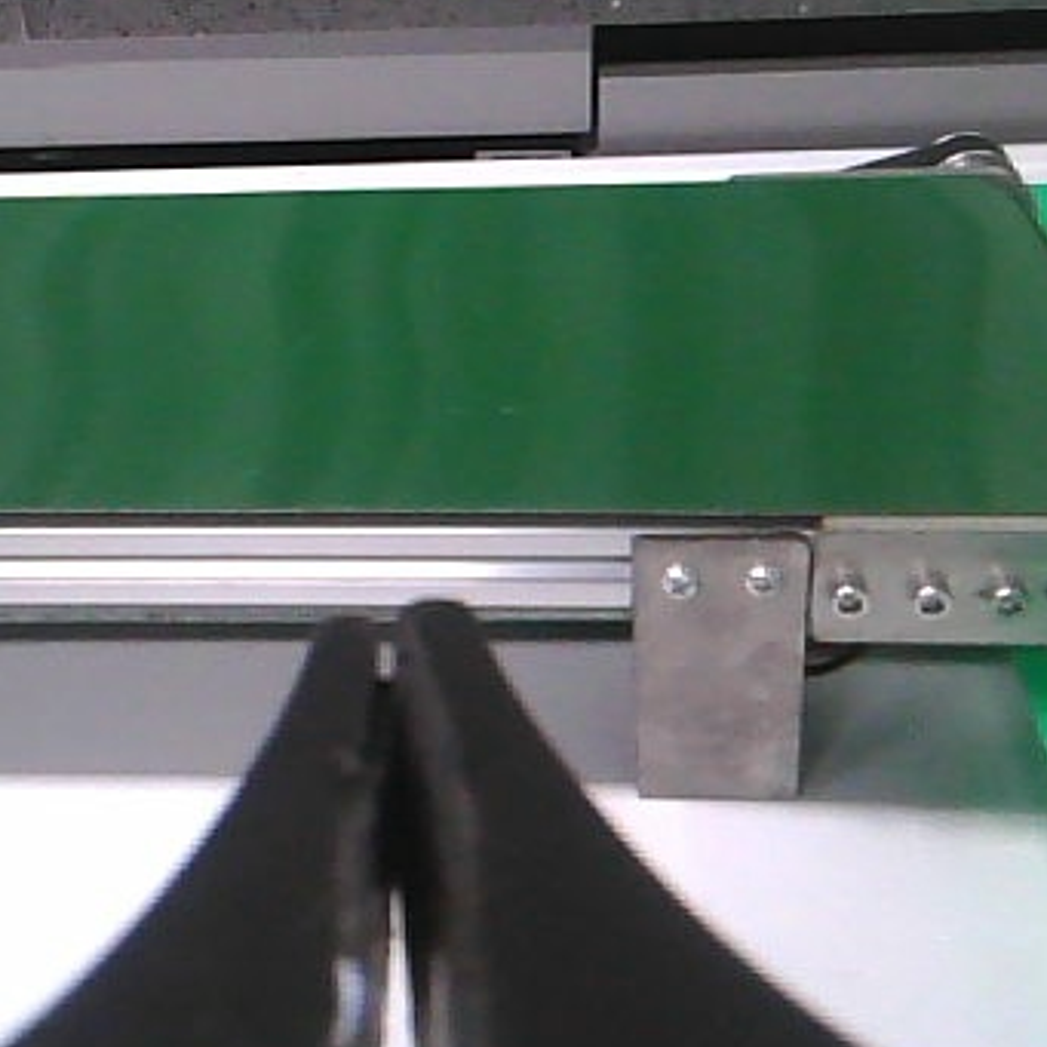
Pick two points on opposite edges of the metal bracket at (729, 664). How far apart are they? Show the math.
Real span ≈ 3.3 cm
Endpoints: (637, 664), (802, 664)
Span in pixels = 802 − 637 = 165 px
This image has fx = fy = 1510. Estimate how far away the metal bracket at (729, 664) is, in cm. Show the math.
Depth = focal length × real span ÷ span in pixels = 1510 × 3.3 ÷ 165 = 30.2 cm
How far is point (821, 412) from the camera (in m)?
0.324
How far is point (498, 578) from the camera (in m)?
0.306
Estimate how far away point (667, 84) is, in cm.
60.5
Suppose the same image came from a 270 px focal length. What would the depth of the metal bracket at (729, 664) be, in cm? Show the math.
Depth = focal length × real span ÷ span in pixels = 270 × 3.3 ÷ 165 = 5.4 cm
